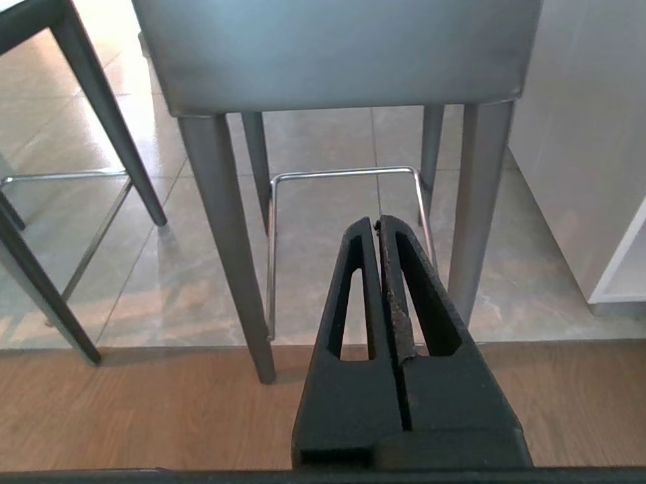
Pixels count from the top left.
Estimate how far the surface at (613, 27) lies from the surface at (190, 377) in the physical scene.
About 0.936 metres.
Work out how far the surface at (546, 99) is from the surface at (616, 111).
About 0.268 metres.
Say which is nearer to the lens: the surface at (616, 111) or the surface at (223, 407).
The surface at (616, 111).
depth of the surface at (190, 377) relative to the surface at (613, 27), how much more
About 0.177 metres.
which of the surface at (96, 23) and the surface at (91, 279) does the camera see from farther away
The surface at (96, 23).
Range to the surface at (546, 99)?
About 0.899 metres.
